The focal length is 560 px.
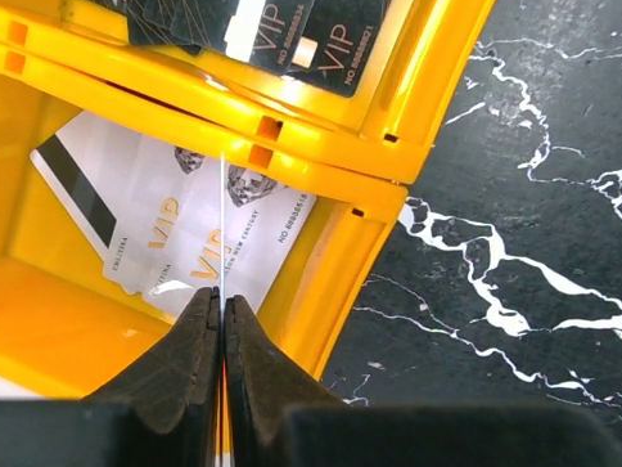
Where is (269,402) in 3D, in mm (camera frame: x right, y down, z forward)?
(-6, 23, 76)

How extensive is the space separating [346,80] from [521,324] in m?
0.14

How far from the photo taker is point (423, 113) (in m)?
0.21

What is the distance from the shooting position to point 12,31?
16.8cm

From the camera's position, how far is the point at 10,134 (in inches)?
9.12

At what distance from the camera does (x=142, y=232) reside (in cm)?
26.0

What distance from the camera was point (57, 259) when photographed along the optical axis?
0.873 feet

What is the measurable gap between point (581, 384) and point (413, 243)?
103 mm

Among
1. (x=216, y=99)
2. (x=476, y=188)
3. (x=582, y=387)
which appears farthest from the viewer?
(x=582, y=387)

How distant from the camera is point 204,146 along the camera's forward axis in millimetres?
177

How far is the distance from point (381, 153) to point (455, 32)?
0.165ft

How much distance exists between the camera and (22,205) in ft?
0.85

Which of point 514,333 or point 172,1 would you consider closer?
point 172,1

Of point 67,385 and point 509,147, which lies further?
point 509,147

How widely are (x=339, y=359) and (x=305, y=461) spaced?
9.93 inches

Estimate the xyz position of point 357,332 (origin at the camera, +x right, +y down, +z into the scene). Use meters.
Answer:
(0.022, 0.048, 0.275)

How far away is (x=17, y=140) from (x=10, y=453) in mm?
246

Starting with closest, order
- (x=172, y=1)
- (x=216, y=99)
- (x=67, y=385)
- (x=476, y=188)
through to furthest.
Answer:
(x=216, y=99) → (x=67, y=385) → (x=172, y=1) → (x=476, y=188)

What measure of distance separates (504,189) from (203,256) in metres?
0.14

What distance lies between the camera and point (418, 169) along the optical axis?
0.22 meters

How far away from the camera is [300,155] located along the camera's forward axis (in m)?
0.18

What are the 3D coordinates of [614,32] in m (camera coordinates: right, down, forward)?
(0.120, -0.080, 0.240)

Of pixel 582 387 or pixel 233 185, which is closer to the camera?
pixel 233 185
